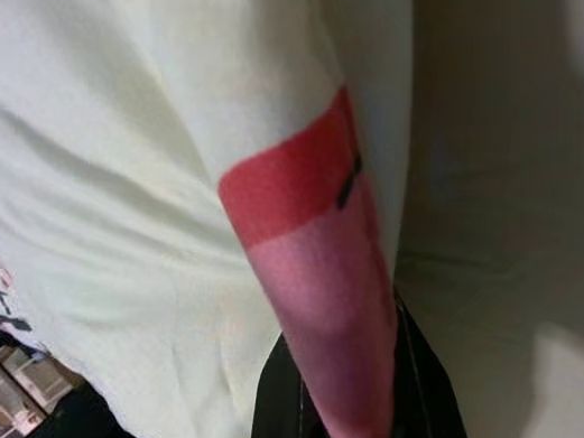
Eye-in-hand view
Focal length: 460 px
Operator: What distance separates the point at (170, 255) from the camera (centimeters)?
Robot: 10.9 centimeters
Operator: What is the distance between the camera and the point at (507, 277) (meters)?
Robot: 0.092 meters
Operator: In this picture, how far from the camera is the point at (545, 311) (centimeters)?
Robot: 9.3 centimeters
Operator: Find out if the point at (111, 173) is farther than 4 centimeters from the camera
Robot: Yes
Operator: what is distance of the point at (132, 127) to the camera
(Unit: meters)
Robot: 0.093 meters
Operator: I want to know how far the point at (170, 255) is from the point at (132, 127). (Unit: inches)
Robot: 1.2 inches
